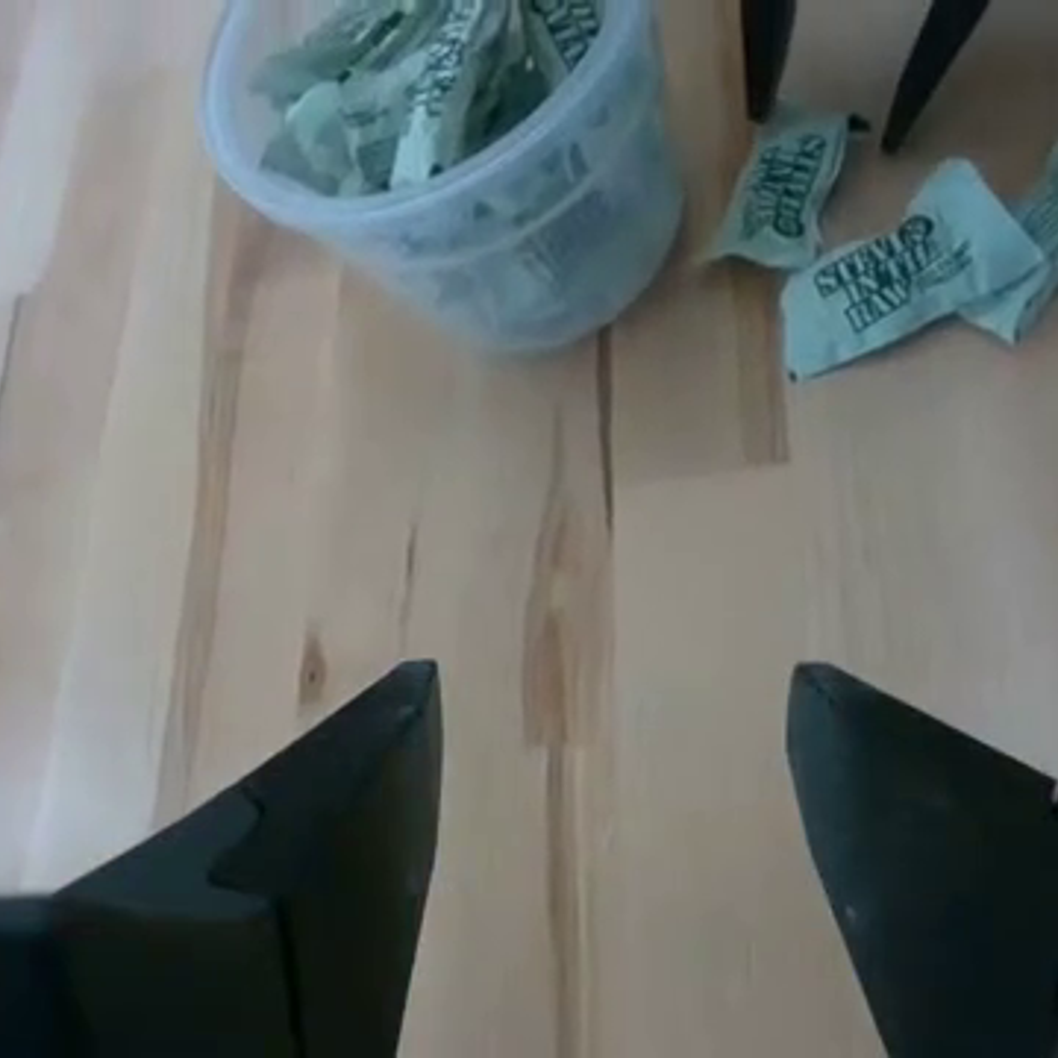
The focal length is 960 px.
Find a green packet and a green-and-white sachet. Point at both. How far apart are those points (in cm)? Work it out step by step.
Green packet: pixel (891, 280), depth: about 21.9 cm
Green-and-white sachet: pixel (768, 230), depth: about 23.8 cm
Difference in the image plane: about 3.0 cm
Depth difference = 23.8 - 21.9 = 1.9 cm
Total distance = sqrt(difference in the image plane^2 + depth difference^2) = sqrt(3.0^2 + 1.9^2) = 3.6 cm
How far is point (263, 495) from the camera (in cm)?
28.0
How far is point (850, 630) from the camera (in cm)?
20.7
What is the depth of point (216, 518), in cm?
28.4
